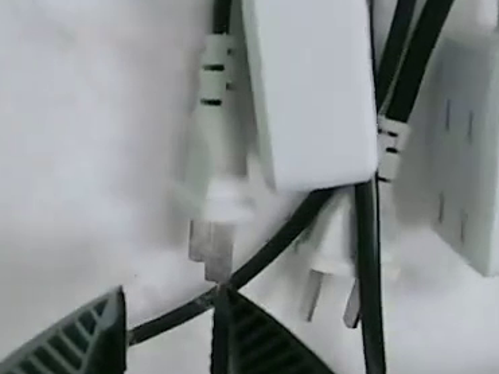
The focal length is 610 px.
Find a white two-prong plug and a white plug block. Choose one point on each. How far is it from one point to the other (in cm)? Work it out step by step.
White two-prong plug: pixel (327, 249), depth ≈ 14.4 cm
White plug block: pixel (303, 0), depth ≈ 10.5 cm
Gap in the image plane ≈ 4.8 cm
Depth gap = 14.4 - 10.5 = 3.9 cm
Total distance = √(gap in the image plane² + depth gap²) = √(4.8² + 3.9²) = 6.2 cm
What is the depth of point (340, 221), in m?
0.142
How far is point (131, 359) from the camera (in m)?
0.171
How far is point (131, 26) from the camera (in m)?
0.136
